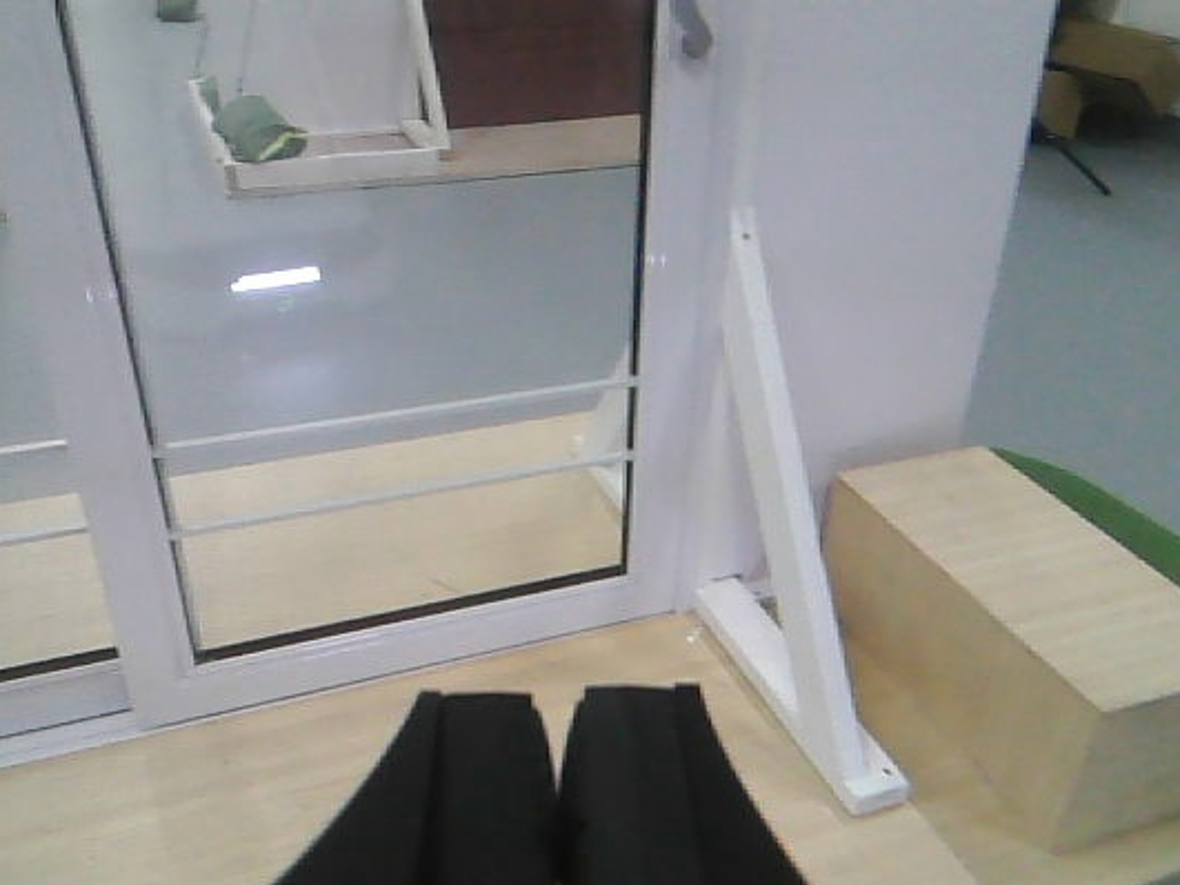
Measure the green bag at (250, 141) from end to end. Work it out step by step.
True size ≈ 6.1 cm
Edge pixels: (237, 159), (275, 111)
Apparent size = √((275 − 237)² + (159 − 111)²) = 61 px
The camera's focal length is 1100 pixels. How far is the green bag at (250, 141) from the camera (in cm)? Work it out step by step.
Distance = focal length × true size / apparent size = 1100 × 6.1 / 61 = 110.0 cm
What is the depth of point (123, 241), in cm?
109.1
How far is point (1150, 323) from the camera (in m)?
2.500
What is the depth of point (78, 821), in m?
1.225
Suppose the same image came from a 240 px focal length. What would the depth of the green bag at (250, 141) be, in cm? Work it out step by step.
Distance = focal length × true size / apparent size = 240 × 6.1 / 61 = 24.0 cm
